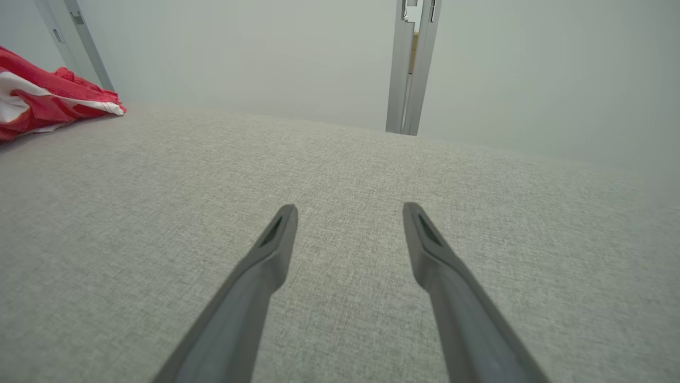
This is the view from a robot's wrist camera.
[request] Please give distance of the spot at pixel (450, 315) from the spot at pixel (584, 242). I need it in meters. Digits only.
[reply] 0.158
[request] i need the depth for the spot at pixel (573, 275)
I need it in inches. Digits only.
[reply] 5.5
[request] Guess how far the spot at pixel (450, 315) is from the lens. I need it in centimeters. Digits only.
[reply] 6.7
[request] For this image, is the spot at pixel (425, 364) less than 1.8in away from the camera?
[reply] nope
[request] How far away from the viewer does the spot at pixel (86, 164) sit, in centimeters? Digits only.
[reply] 24.1
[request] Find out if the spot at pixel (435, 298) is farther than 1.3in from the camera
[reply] yep
